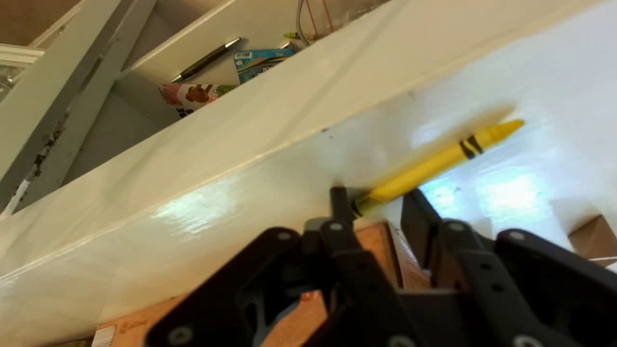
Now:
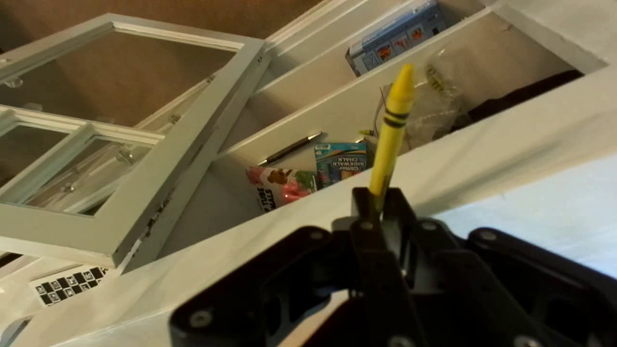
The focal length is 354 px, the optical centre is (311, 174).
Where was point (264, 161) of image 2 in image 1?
[178, 76]
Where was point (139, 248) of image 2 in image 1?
[27, 190]
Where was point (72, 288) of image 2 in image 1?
out of view
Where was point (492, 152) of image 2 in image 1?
[403, 39]
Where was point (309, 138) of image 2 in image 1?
[227, 45]
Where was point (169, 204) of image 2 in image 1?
[63, 135]
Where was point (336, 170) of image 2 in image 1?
hidden
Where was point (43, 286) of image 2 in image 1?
out of view
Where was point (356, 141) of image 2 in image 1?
[281, 47]
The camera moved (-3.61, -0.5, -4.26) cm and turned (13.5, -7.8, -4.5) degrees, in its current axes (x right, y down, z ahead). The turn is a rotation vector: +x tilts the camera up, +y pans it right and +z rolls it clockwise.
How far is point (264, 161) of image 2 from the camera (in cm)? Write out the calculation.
Match in image 1: (178, 76)
Lens distortion: small
With the camera's turn undone = (178, 76) rotated by (-13.5, 7.8, 4.5) degrees = (239, 156)
Parallax in x = 239 - 264 = -25 px
Pixels from centre = 239 - 311 = -72 px
Depth = (focal length * move right - pixels from centre * move ahead) / parallax = (354 * (-3.61) - (-72) * (-4.26)) / (-25) = (-1277.94 - 306.72) / (-25) = -1584.66 / (-25) = 63.4 cm
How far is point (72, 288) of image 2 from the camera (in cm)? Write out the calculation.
Match in image 1: out of view, so can't triangulate
Estimated depth ≈ 60.5 cm
